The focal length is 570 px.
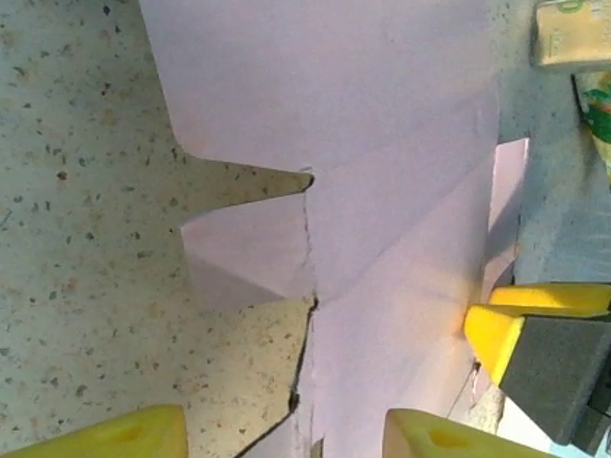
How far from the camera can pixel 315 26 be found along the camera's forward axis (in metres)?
0.209

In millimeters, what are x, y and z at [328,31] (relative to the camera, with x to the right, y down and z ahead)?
(9, -74, 214)

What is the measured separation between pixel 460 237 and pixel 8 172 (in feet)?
0.744

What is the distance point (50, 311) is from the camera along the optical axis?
0.141m

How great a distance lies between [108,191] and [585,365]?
0.667 feet

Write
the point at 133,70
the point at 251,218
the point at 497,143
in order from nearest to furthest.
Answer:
the point at 133,70 → the point at 251,218 → the point at 497,143

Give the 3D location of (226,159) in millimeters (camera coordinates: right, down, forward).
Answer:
(-26, -22, 183)

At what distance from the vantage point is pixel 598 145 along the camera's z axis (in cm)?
46.7

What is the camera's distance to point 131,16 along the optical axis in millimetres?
152

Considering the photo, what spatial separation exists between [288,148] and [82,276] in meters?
0.087

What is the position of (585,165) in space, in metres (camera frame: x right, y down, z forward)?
(0.237, -0.054, 0.491)

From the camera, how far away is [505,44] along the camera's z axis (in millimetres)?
345

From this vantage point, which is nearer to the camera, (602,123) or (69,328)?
(69,328)

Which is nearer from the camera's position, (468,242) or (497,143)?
(468,242)

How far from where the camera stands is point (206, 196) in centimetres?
17.8

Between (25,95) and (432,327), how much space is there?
21.7 centimetres

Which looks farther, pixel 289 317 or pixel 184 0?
pixel 289 317

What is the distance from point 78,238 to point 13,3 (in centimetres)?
5.8

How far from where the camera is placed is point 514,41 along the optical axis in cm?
35.4

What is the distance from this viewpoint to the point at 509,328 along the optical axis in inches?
10.20

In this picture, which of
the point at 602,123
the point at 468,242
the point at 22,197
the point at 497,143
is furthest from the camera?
the point at 602,123

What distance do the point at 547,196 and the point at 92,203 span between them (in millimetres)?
362

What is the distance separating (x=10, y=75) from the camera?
0.129 m
